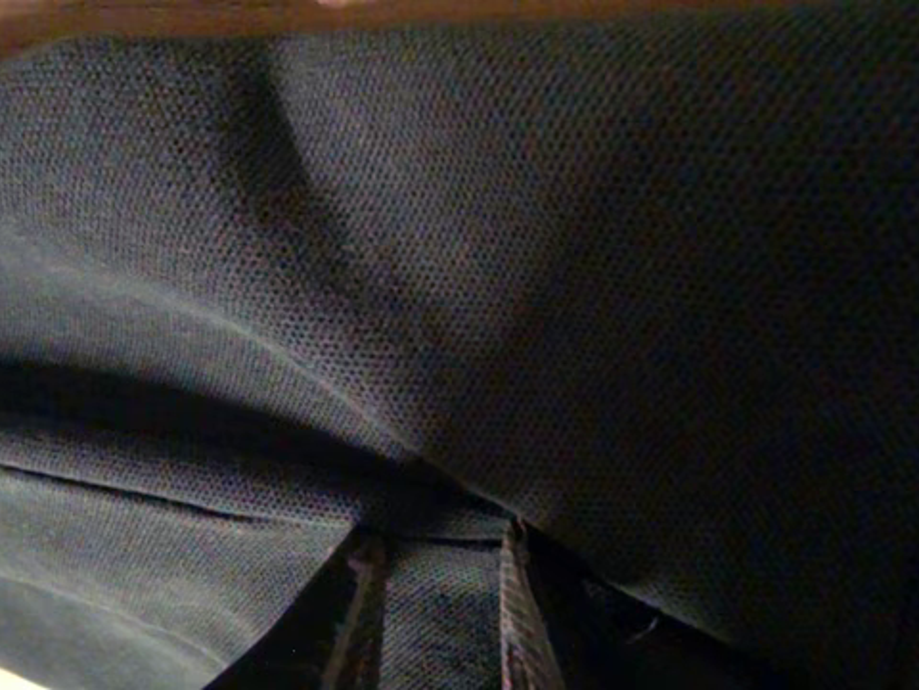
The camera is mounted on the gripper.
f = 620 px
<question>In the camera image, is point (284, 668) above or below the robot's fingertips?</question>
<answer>below</answer>
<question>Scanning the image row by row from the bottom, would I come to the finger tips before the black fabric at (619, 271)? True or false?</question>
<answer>true</answer>
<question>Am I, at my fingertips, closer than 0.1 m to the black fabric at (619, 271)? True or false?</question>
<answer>true</answer>
